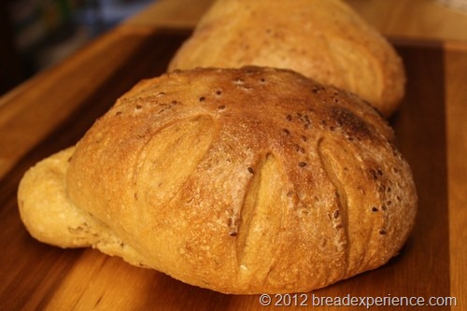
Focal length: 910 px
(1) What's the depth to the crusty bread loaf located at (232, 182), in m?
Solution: 0.516m
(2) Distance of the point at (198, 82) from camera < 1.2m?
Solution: yes
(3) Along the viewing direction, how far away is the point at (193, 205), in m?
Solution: 0.515m
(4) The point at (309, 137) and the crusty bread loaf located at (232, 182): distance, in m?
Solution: 0.055m
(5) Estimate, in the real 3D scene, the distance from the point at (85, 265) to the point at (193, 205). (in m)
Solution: 0.097m
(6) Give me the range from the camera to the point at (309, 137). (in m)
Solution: 0.535m
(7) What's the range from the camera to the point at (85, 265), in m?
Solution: 0.569m
